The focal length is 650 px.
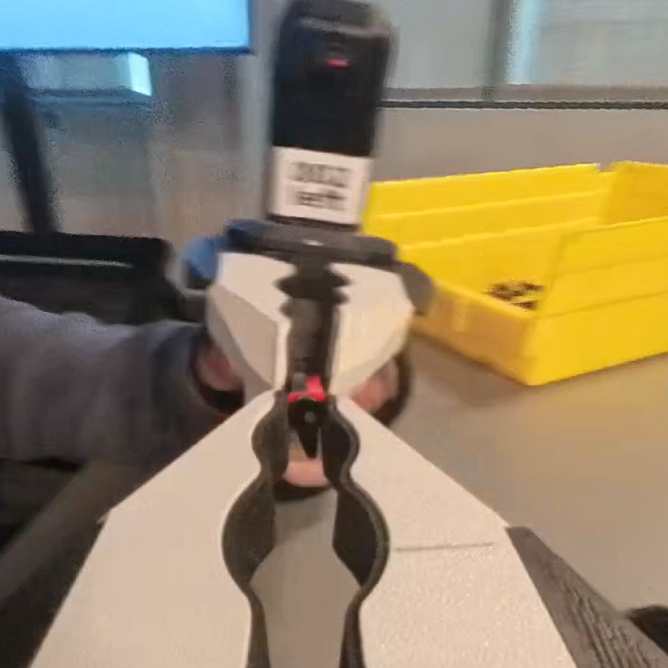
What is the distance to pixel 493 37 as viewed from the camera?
2.85 metres

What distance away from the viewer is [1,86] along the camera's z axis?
5.521ft

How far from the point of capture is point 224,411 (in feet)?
1.01

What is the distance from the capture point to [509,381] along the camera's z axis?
1.457 ft

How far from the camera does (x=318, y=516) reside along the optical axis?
29.4 cm

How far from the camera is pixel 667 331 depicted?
1.556ft

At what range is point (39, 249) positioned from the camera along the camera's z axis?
1814 mm
